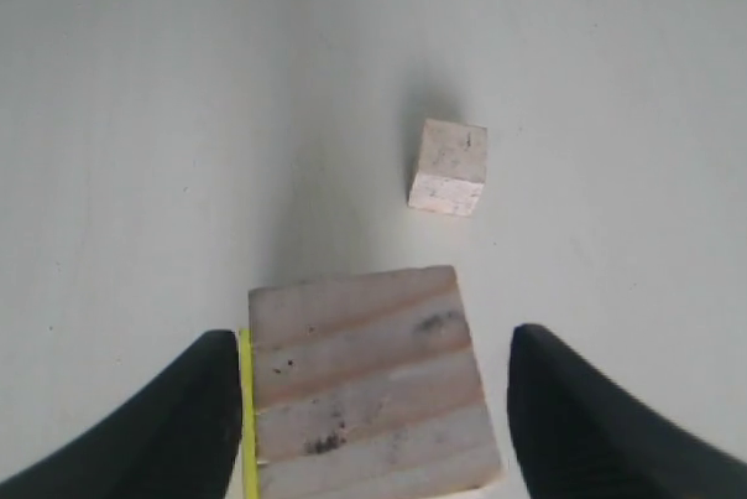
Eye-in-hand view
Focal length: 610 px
(1) Verify: TCP axis passes within 3 cm of the small cube near column 448, row 183.
Solution: no
(2) How far ahead of the fingertips, along the gripper's axis, is the small cube near column 448, row 183 (centimeters)?
Solution: 22.9
